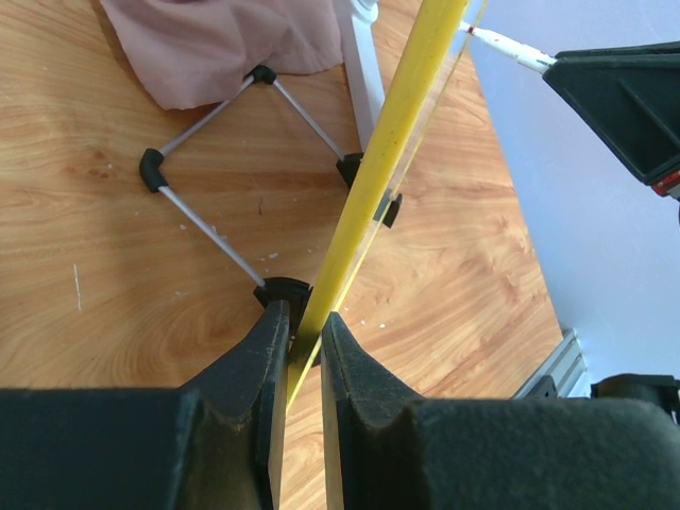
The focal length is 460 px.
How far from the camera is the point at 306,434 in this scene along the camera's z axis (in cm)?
29.3

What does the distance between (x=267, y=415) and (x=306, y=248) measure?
267mm

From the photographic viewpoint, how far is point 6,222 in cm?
19.2

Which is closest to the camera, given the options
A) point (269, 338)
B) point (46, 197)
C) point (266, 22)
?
point (269, 338)

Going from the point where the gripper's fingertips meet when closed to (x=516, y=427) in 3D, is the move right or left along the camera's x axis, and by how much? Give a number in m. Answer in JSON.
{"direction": "right", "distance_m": 0.025}

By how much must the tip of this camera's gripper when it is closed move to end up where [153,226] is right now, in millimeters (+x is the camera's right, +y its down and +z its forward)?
(-92, -36, 100)

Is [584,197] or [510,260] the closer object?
[510,260]

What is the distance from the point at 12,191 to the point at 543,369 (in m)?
0.655

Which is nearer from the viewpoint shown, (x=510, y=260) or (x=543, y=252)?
(x=510, y=260)

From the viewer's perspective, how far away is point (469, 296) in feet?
1.751

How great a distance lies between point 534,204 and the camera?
823 mm

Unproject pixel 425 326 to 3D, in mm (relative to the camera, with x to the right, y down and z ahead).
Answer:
(80, 68, 441)

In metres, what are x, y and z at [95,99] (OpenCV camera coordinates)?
(-0.134, -0.085, 0.241)

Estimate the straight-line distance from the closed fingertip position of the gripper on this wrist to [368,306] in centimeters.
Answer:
23.6

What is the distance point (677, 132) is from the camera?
0.818 ft

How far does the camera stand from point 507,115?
0.831 meters

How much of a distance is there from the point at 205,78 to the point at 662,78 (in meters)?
0.245

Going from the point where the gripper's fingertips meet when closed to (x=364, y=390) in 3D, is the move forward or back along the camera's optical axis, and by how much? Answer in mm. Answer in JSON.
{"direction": "back", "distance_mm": 67}

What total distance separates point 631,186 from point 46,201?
31.42 inches

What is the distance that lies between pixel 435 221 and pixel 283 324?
0.417m

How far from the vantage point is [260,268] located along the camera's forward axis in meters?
0.300

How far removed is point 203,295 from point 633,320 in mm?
743

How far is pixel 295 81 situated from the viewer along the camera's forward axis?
1.269 feet

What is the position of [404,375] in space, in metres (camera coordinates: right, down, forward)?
(0.054, 0.103, 0.394)

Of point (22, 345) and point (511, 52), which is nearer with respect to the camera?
point (22, 345)

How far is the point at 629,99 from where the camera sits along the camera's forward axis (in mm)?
252

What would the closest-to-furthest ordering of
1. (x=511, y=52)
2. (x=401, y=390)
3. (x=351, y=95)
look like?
(x=401, y=390)
(x=511, y=52)
(x=351, y=95)
